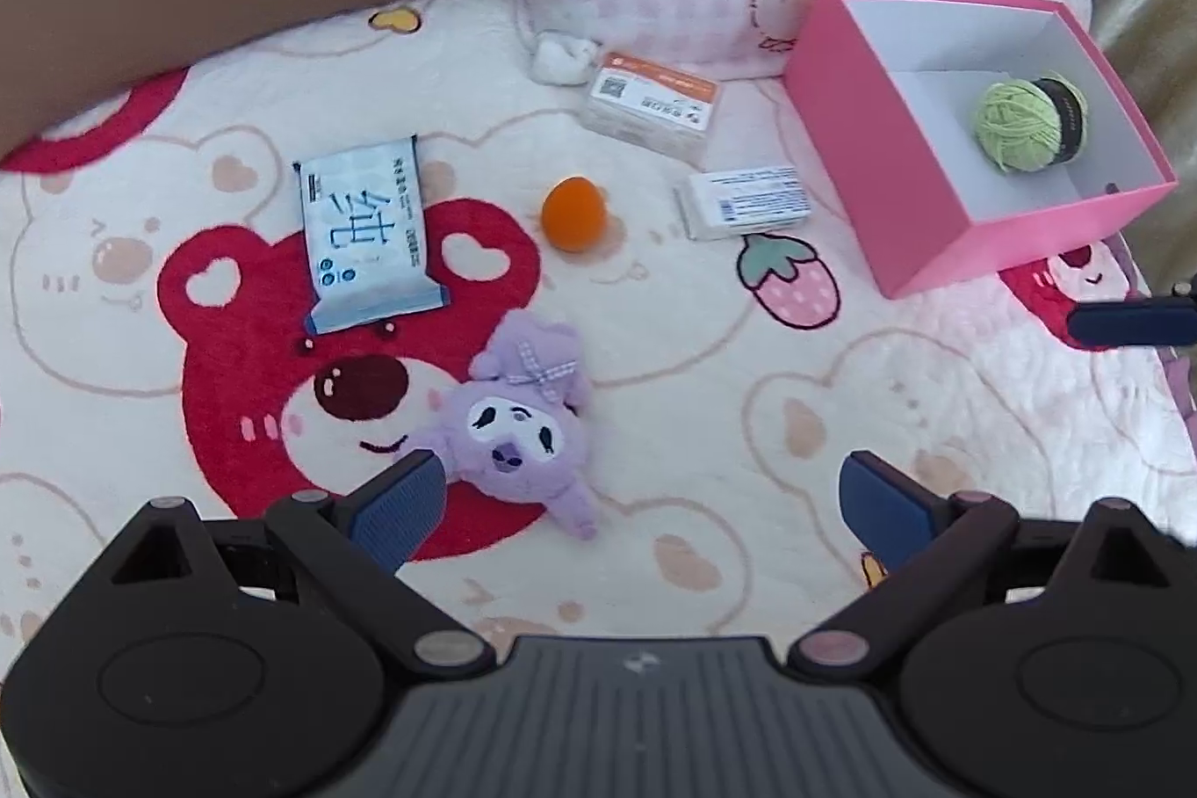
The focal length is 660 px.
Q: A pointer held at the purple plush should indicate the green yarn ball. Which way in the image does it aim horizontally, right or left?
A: right
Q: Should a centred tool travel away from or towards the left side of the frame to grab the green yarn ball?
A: away from
